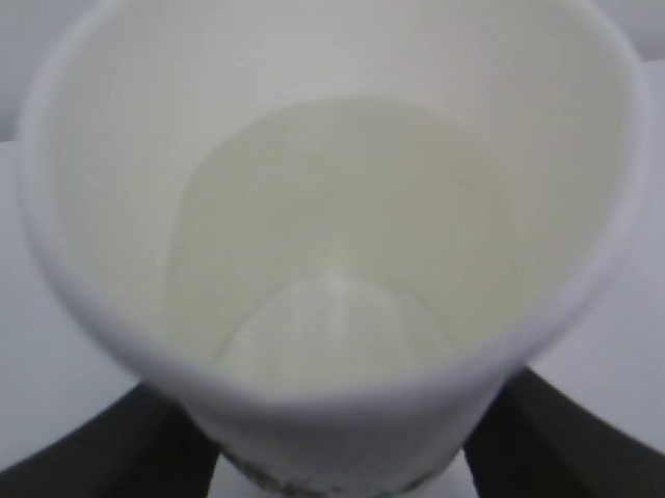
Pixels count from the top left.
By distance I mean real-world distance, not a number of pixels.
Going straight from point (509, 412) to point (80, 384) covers 5.3in.
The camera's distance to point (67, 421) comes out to 6.1in.
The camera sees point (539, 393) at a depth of 3.4in.
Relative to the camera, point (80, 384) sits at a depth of 6.5in.
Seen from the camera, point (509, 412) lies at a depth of 3.5in.
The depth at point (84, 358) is 6.7in.
